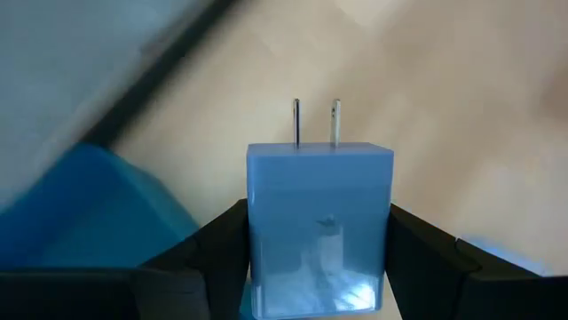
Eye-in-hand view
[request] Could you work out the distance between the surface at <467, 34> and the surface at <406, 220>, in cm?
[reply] 24.2 cm.
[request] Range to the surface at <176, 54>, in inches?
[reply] 9.0 in.
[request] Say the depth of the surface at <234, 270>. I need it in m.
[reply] 0.079 m.
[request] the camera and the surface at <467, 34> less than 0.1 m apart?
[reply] No.
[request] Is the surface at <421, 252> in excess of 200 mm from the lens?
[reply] No.
